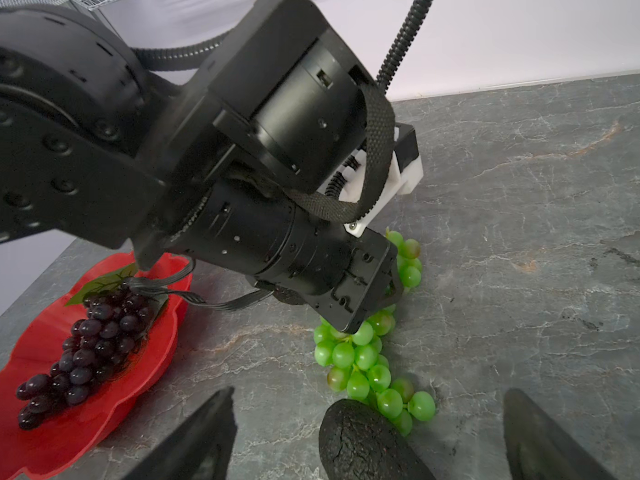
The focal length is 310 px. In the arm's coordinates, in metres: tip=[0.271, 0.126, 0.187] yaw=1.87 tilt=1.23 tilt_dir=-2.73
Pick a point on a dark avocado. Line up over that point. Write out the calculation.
Dark avocado: pixel (382, 479)
Where the gripper would land: (440, 477)
Gap right in the image: about -0.029 m
Gap up in the image: about -0.005 m
Image right, in the arm's axes = (cos(yaw), sin(yaw)) = (cos(1.87), sin(1.87)) = (-0.295, 0.956)
Image up, in the arm's axes = (-sin(yaw), cos(yaw)) = (-0.956, -0.295)
Move = gap right * image right + gap up * image up = -0.029 * (-0.295, 0.956) + (-0.005) * (-0.956, -0.295) = (0.013, -0.026) m
Target = tip + move = (0.271, 0.126) + (0.013, -0.026) = (0.284, 0.100) m
Length of the move = sqrt(0.013^2 + (-0.026)^2) = 0.029 m
Already lined up (within 0.02 m)? 0.029 >= 0.02, so no
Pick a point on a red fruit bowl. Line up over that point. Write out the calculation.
Red fruit bowl: pixel (36, 452)
Where the gripper would land: (440, 477)
Gap right in the image: about -0.380 m
Gap up in the image: about 0.028 m
Image right, in the arm's axes = (cos(yaw), sin(yaw)) = (cos(1.87), sin(1.87)) = (-0.295, 0.956)
Image up, in the arm's axes = (-sin(yaw), cos(yaw)) = (-0.956, -0.295)
Move = gap right * image right + gap up * image up = -0.380 * (-0.295, 0.956) + 0.028 * (-0.956, -0.295) = (0.085, -0.372) m
Target = tip + move = (0.271, 0.126) + (0.085, -0.372) = (0.356, -0.246) m
Length of the move = sqrt(0.085^2 + (-0.372)^2) = 0.382 m
Already lined up (within 0.02 m)? 0.382 >= 0.02, so no
